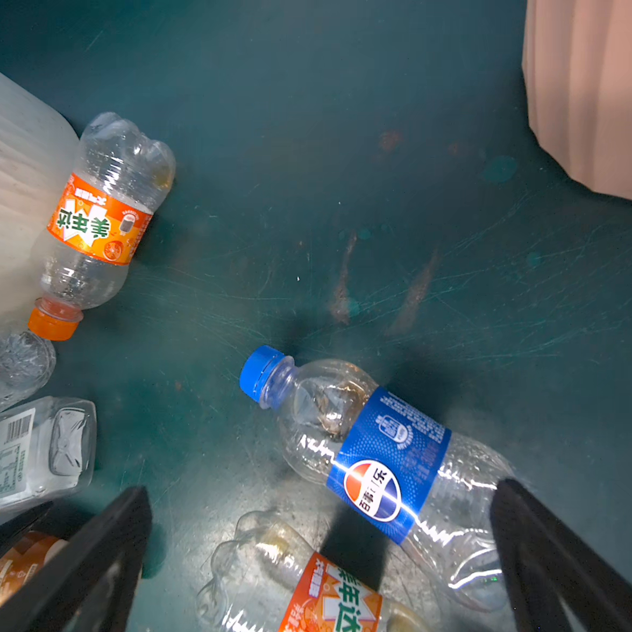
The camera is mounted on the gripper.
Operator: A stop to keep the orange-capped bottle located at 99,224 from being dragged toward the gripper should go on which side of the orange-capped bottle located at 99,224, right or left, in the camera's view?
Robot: right
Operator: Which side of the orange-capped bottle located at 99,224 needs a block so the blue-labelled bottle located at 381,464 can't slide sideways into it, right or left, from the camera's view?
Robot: right
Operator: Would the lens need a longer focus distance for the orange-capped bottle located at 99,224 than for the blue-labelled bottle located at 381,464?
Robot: yes
